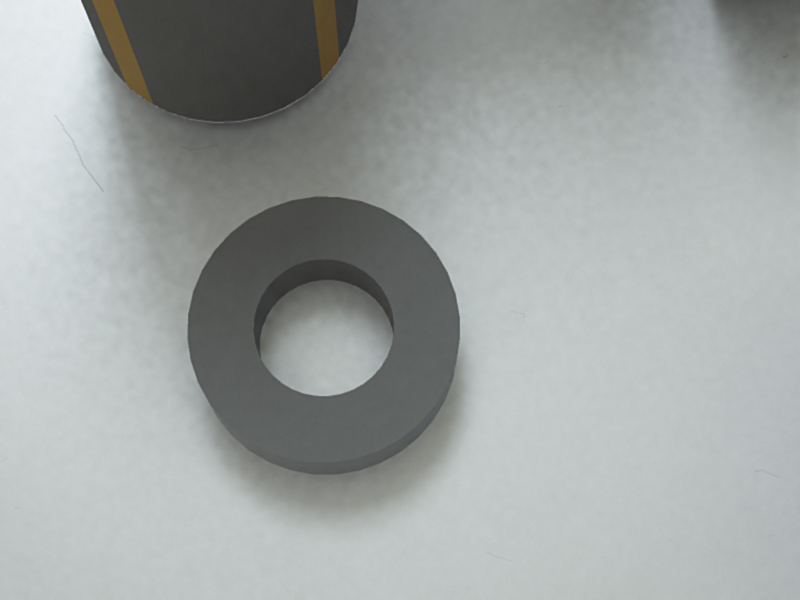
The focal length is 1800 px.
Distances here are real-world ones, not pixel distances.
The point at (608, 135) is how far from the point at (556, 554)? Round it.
4 inches
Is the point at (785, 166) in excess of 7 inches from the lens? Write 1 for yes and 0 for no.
1
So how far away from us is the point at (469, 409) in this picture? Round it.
17 inches
